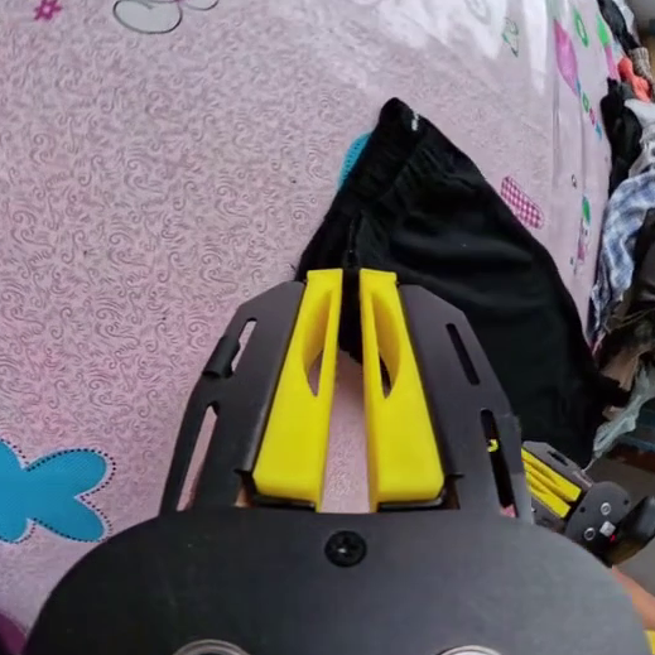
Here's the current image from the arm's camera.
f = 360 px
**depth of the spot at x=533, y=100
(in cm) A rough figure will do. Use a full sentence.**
The camera's distance to the spot at x=533, y=100 comes out to 43 cm.

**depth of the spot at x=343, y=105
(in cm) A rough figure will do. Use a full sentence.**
The camera's distance to the spot at x=343, y=105 comes out to 26 cm.

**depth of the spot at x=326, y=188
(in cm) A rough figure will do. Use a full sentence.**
The camera's distance to the spot at x=326, y=188 comes out to 27 cm.

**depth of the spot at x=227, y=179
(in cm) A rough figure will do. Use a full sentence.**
The camera's distance to the spot at x=227, y=179 comes out to 22 cm.

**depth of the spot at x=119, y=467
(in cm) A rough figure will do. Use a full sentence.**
The camera's distance to the spot at x=119, y=467 comes out to 22 cm.

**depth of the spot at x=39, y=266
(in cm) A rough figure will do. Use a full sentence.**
The camera's distance to the spot at x=39, y=266 comes out to 17 cm.

